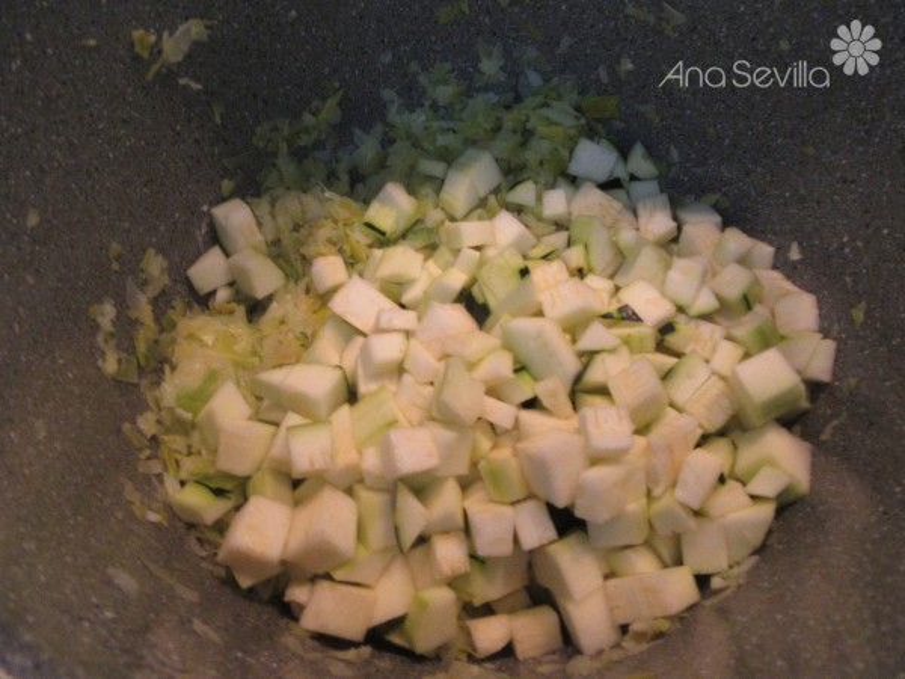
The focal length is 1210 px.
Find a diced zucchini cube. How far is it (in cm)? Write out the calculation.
Location: (650, 595)
Edges: (608, 602), (696, 586)
Apparent size = sqrt((696 - 608)^2 + (602 - 586)^2) = 89 px
True size: about 2.1 cm
Distance = focal length * true size / apparent size = 1210 * 2.1 / 89 = 28.6 cm
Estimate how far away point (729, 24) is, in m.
0.315
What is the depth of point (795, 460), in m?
0.299
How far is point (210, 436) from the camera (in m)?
0.297
